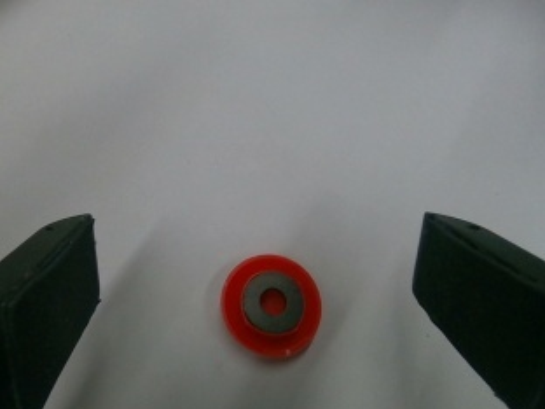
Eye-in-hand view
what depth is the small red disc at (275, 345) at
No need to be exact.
10 centimetres or so.
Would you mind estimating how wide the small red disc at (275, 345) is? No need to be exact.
3 centimetres wide.
